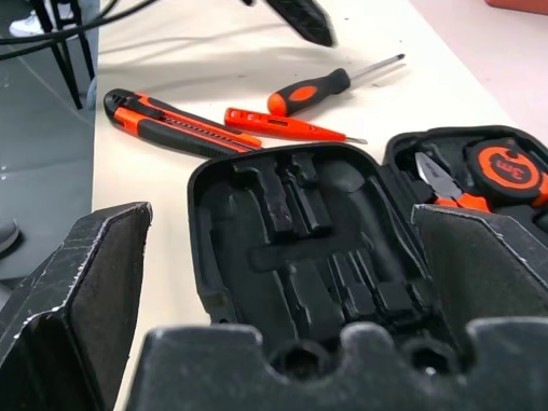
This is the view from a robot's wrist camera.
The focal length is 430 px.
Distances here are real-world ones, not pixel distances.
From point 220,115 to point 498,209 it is 9 in.
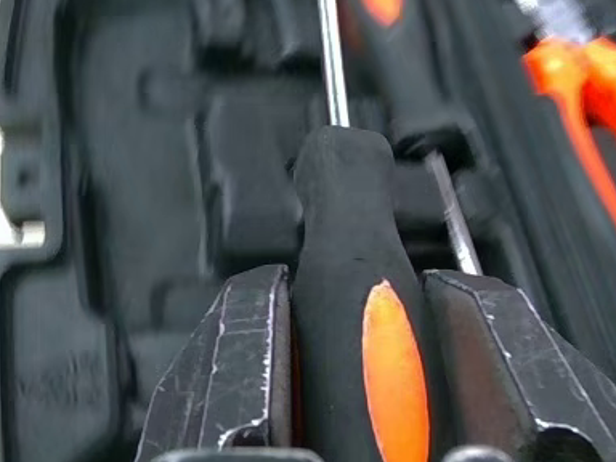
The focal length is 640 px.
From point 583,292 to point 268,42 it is 5 in.
